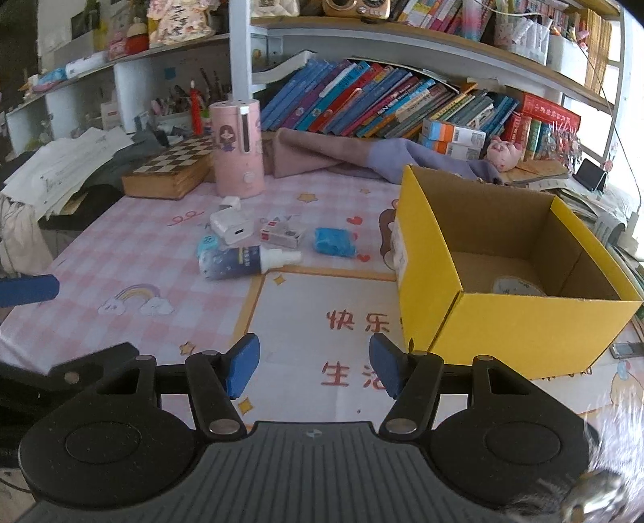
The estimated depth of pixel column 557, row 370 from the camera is 22.5 centimeters.
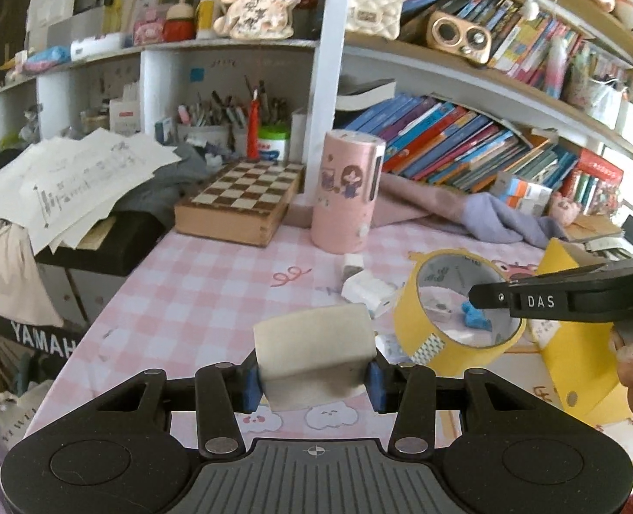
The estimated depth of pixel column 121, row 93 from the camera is 79.2 centimeters.
